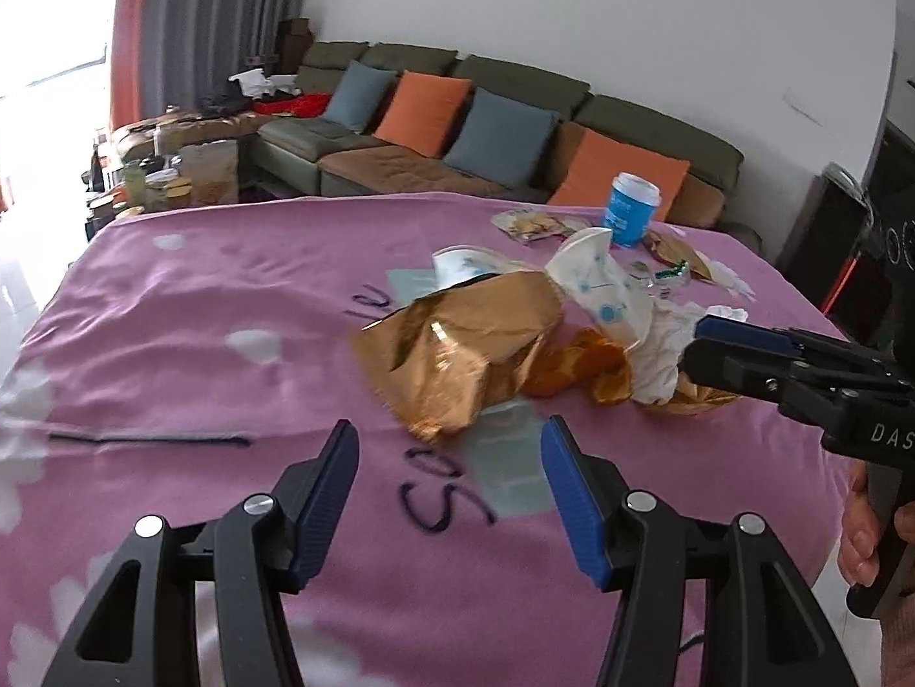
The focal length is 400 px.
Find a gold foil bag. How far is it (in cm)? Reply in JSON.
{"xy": [454, 353], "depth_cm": 17.5}
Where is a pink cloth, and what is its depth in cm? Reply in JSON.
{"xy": [465, 631], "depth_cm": 11.1}
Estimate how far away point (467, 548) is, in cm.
13.8
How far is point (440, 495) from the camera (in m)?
0.15
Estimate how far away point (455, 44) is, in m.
1.87
